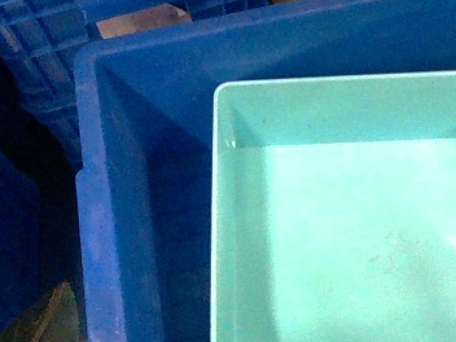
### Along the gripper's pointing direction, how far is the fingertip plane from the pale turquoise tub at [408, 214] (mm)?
351 millimeters

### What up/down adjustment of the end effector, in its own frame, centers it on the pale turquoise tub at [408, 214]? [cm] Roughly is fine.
21 centimeters down

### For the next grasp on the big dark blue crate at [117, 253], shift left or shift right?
left

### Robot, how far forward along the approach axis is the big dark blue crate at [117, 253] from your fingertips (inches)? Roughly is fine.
8 inches

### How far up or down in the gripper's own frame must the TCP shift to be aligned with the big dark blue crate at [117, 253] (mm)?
136 millimeters down

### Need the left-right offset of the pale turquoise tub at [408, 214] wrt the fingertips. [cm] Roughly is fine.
14 centimeters to the right

